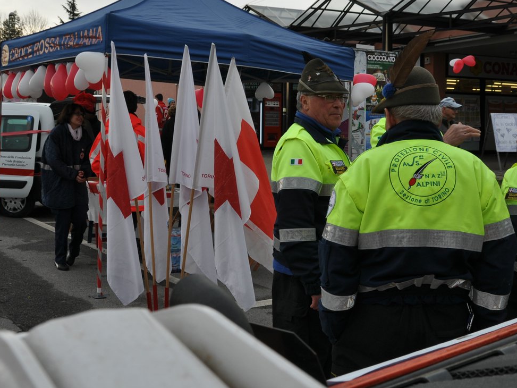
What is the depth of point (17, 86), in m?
7.914
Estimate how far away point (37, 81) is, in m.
7.316
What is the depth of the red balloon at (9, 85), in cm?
811.7
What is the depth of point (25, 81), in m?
7.527
